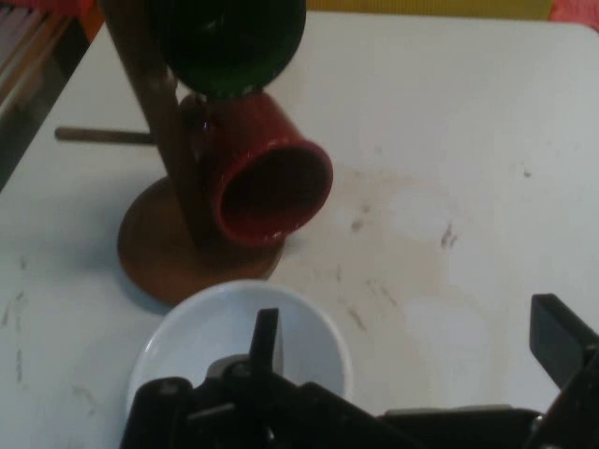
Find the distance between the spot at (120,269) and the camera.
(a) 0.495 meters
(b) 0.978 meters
a
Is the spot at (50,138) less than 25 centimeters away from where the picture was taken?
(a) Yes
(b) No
b
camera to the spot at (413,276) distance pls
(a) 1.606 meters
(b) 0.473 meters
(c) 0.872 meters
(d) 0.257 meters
b
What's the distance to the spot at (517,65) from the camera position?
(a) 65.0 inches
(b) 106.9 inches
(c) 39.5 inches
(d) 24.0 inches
d
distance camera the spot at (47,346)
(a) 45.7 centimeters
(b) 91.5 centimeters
a
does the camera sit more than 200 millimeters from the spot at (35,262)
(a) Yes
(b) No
a
